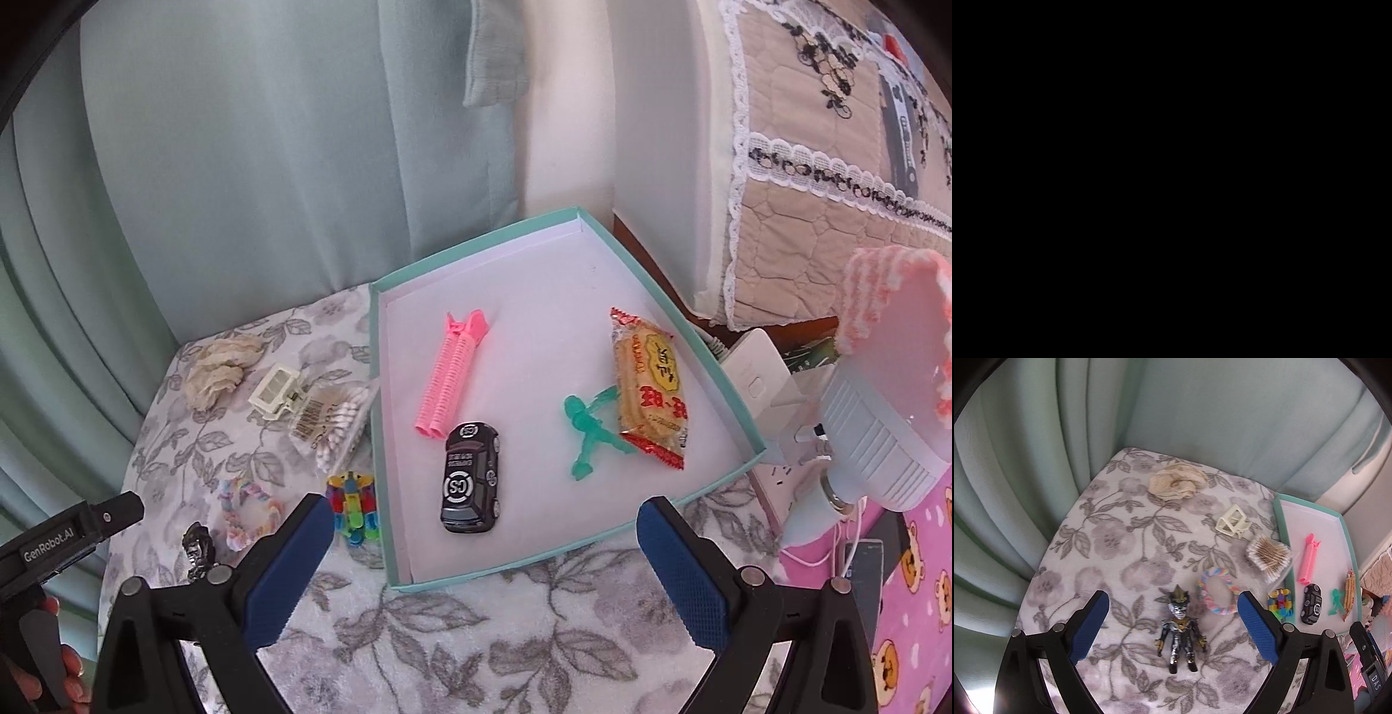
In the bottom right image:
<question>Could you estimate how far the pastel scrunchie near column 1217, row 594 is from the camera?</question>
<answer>It's about 22.0cm away.</answer>
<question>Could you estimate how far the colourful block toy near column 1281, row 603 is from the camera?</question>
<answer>It's about 19.0cm away.</answer>
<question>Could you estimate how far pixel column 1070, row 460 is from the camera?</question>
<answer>It's about 22.2cm away.</answer>
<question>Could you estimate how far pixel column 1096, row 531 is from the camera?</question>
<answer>It's about 24.4cm away.</answer>
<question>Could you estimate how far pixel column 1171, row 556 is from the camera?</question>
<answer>It's about 24.0cm away.</answer>
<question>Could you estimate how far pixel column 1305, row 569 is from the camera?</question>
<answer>It's about 22.4cm away.</answer>
